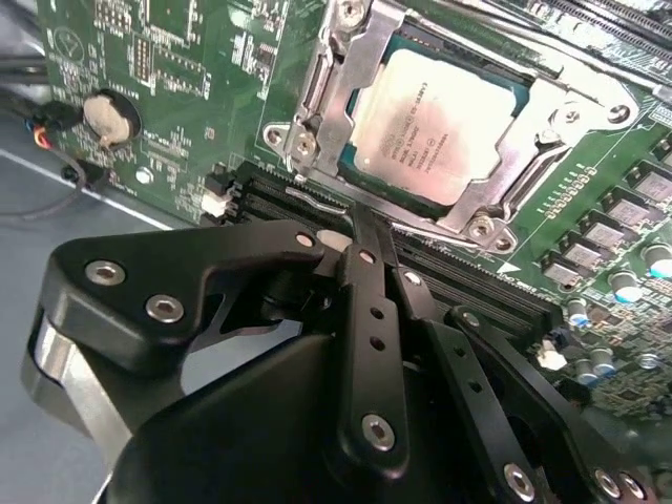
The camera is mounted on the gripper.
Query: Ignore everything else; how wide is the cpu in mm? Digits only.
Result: 47
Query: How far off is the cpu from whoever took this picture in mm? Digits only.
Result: 129
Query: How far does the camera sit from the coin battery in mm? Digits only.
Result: 163
